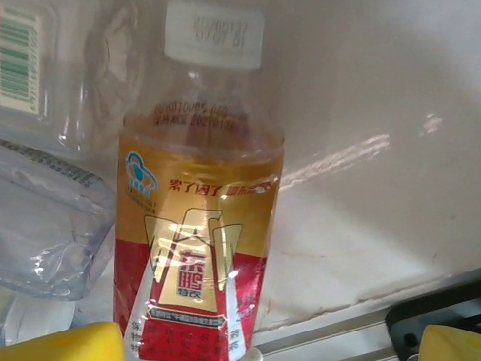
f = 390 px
### The gripper tips — how far from the cap at column 205, row 34? In centimeters, please.
Estimated at 11.0 centimetres.

